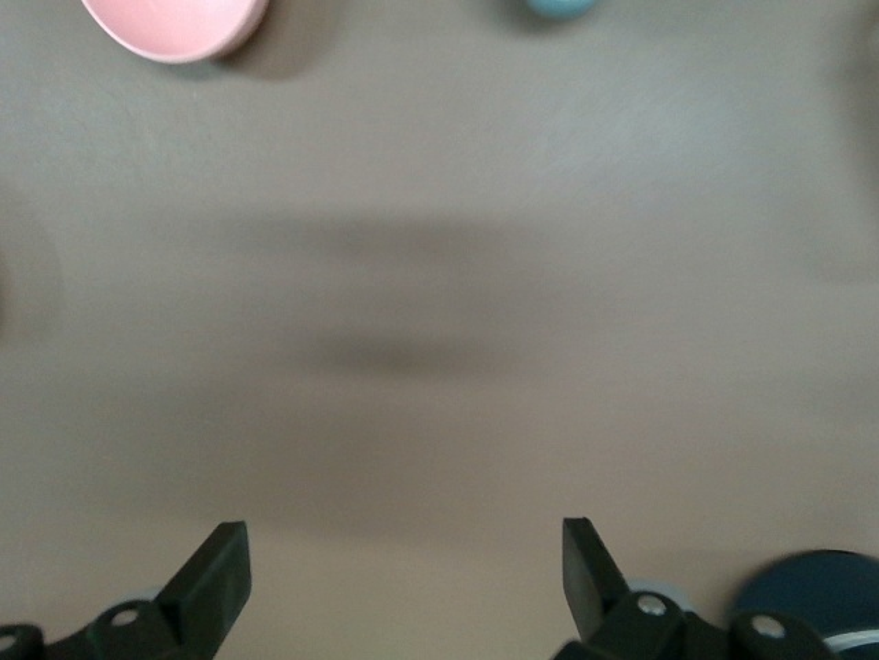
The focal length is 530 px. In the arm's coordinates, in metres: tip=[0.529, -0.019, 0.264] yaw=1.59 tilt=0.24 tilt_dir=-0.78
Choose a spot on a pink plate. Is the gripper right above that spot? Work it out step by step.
Pink plate: pixel (166, 30)
Going straight down, the gripper lands at: (484, 312)
Offset right in the picture ≈ -0.228 m
Offset up in the picture ≈ 0.208 m
Picture right, in the arm's axes = (cos(yaw), sin(yaw)) = (cos(1.59), sin(1.59)) = (-0.019, 1.000)
Picture up, in the arm's axes = (-sin(yaw), cos(yaw)) = (-1.000, -0.019)
Move = offset right × picture right + offset up × picture up = -0.228 × (-0.019, 1.000) + 0.208 × (-1.000, -0.019) = (-0.204, -0.232) m
New position = tip + move = (0.529, -0.019) + (-0.204, -0.232) = (0.325, -0.251) m
Distance to move = √((-0.204)² + (-0.232)²) = 0.309 m
Lined up (within 0.02 m)? 0.309 ≥ 0.02, so no
